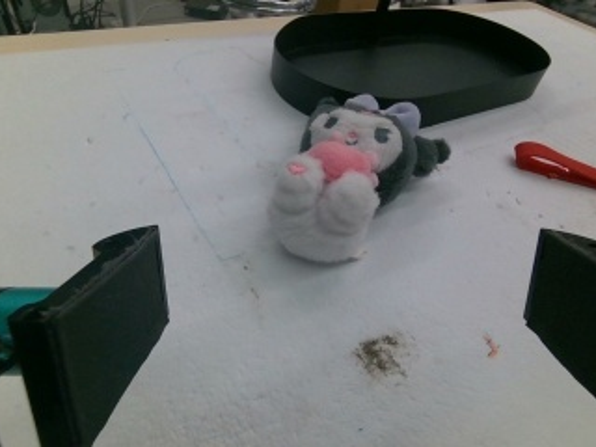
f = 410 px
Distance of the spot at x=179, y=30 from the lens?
16.2 inches
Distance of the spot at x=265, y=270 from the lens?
8.0 inches
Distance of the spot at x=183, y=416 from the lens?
6.0 inches
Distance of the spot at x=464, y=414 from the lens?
6.5 inches
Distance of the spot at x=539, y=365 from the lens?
7.3 inches
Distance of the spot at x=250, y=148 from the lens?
10.8 inches
